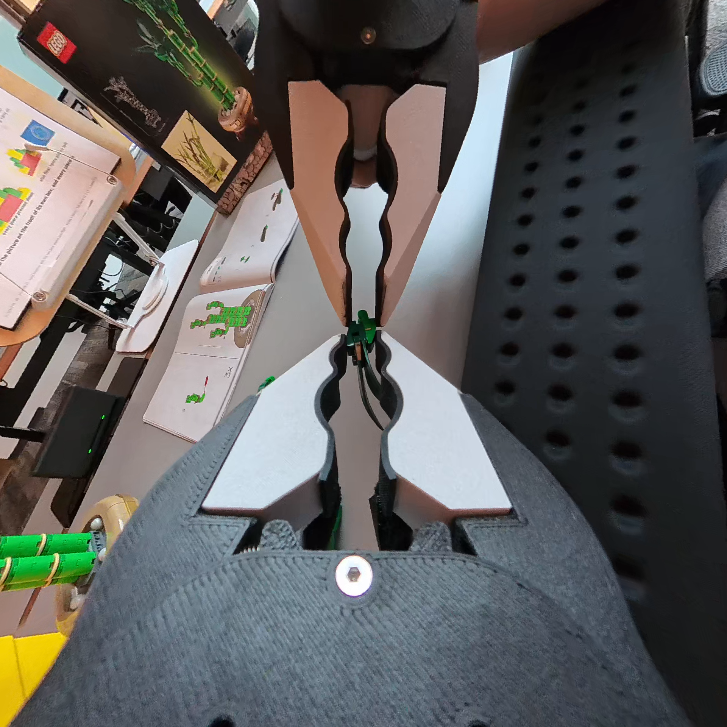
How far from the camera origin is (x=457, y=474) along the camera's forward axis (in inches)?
2.78

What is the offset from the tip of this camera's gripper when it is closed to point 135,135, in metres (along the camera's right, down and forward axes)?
(-0.309, -0.295, 0.262)

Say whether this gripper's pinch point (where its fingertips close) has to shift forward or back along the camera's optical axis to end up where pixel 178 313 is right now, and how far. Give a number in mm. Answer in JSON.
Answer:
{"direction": "forward", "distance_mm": 334}

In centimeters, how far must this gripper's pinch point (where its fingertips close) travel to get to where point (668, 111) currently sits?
20.8

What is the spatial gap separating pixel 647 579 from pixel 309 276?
12.59 inches

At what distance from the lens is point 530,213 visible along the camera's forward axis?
186mm

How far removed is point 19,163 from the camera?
1.287 ft

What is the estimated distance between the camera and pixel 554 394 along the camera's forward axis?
0.480ft

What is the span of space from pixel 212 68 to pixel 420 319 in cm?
50.9

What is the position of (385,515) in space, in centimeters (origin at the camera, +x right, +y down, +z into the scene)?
(1.3, 9.1, 18.3)

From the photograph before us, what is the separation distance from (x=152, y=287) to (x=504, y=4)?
2.081 feet

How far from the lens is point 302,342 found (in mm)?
295

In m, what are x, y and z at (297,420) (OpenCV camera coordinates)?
(-0.018, 0.016, 0.086)

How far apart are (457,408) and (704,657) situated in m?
0.113

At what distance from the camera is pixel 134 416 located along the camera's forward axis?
434 mm

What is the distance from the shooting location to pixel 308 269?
33.5 cm

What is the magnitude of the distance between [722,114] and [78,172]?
925mm

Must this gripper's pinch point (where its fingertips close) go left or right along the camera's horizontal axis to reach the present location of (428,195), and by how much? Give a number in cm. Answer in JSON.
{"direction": "right", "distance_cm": 2.9}

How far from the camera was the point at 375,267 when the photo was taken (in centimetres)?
27.8

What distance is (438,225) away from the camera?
254 millimetres

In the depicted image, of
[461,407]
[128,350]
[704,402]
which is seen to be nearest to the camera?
[461,407]

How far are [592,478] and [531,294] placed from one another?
0.313ft

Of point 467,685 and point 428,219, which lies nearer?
point 467,685

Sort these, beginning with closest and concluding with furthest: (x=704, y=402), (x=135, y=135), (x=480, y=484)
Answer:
(x=480, y=484) → (x=704, y=402) → (x=135, y=135)

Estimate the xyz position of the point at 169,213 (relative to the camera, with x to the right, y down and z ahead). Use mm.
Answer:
(-1497, -1156, 2354)

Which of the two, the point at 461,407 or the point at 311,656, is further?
the point at 461,407

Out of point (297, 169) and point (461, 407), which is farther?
point (297, 169)
